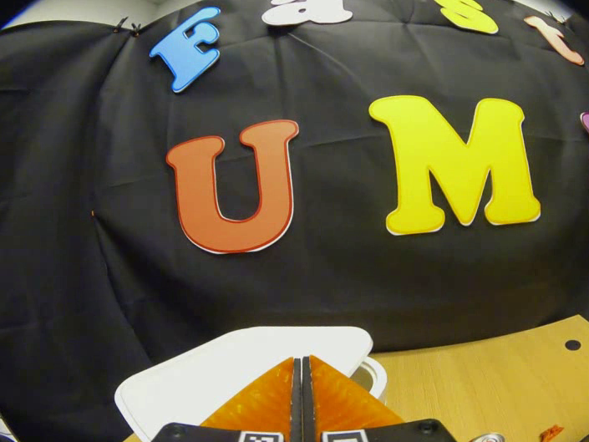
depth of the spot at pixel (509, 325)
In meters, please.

~0.44 m

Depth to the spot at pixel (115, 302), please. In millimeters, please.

~577 mm

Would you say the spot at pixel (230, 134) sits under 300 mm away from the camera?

No

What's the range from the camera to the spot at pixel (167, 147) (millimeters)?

~560 mm

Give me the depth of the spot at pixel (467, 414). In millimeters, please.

~273 mm

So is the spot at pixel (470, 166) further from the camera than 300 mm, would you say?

Yes

